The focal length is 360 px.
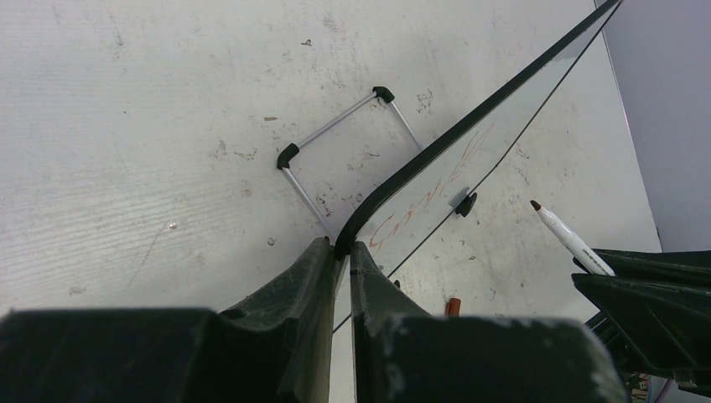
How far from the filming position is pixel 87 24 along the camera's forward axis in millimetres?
261

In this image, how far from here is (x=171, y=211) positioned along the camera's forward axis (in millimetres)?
273

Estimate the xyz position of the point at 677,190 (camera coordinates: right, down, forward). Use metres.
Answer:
(0.641, -0.032, 0.708)

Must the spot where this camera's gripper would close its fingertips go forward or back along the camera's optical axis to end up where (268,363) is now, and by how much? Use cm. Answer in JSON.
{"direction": "back", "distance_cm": 9.9}

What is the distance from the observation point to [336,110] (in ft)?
1.19

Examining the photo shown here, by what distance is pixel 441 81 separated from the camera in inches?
17.54

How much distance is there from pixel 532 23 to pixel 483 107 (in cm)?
52.8

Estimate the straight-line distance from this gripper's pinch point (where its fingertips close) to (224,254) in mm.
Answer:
171

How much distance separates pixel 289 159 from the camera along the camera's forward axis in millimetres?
324

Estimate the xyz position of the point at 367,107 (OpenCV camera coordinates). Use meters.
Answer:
(0.015, -0.104, 0.382)

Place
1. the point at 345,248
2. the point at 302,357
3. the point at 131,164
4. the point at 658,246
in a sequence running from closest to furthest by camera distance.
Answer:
the point at 302,357, the point at 345,248, the point at 131,164, the point at 658,246

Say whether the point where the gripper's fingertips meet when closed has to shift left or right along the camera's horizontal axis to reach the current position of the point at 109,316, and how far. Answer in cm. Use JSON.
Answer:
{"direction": "left", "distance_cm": 1.8}

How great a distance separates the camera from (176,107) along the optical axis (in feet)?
0.93

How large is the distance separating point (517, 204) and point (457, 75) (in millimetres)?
189

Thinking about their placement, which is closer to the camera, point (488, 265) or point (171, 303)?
point (171, 303)

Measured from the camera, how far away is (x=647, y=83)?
714 millimetres

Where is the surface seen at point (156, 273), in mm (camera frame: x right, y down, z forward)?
(-143, 49, 262)

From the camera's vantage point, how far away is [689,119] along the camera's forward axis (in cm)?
67.4

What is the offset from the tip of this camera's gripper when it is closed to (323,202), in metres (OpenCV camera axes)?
(-0.023, -0.020, 0.190)

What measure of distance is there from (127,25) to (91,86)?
57 millimetres

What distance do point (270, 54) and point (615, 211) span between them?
624mm

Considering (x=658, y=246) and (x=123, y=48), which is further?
(x=658, y=246)

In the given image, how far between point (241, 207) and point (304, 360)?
0.790 ft

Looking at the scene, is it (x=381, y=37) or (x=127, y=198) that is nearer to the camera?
(x=127, y=198)

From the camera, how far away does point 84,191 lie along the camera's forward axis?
247 mm

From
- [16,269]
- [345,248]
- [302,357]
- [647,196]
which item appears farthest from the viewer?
[647,196]

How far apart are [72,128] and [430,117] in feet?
1.12
